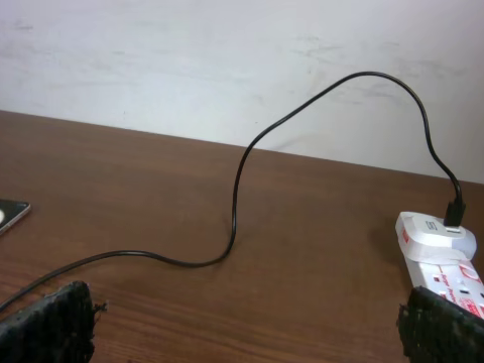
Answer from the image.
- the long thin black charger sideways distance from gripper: right by 210 millimeters
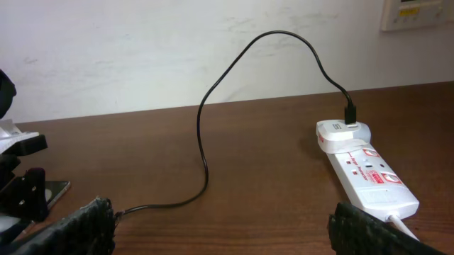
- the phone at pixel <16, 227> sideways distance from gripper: left by 298 millimeters
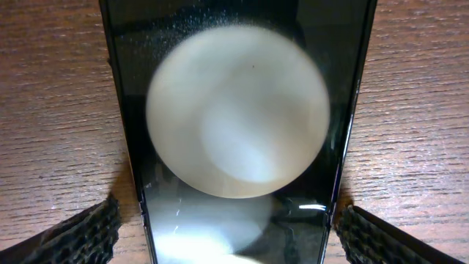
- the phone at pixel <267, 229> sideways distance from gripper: right by 15 millimeters
